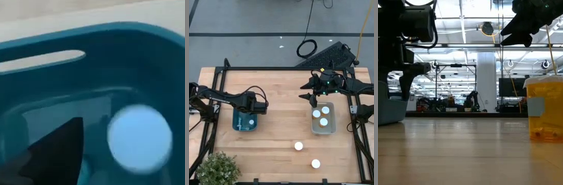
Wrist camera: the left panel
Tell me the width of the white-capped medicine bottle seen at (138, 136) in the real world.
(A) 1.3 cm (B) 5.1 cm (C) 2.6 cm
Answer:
(C)
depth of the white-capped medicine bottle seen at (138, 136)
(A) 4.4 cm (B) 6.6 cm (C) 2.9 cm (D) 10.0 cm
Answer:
(D)
